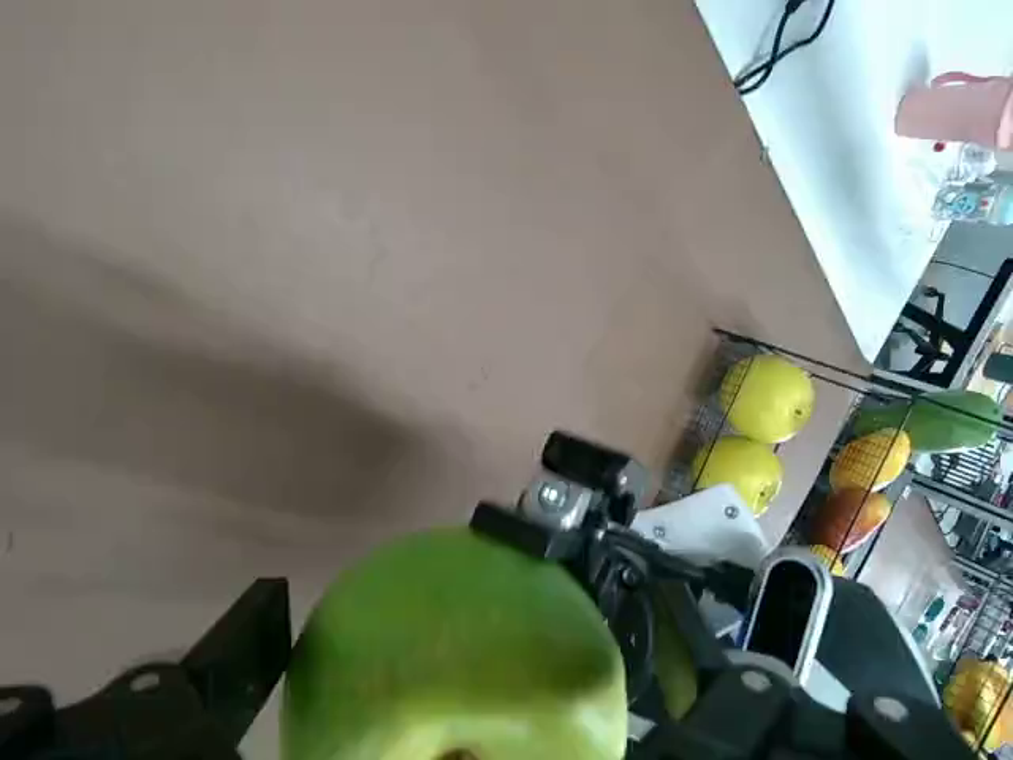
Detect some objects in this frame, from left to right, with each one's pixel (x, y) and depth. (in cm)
- black cable: [747, 83]; 66.2 cm
- green mango: [952, 420]; 66.0 cm
- pink cup: [958, 106]; 86.6 cm
- clear plastic bottle: [974, 162]; 108.6 cm
- clear plastic bottle: [986, 201]; 108.7 cm

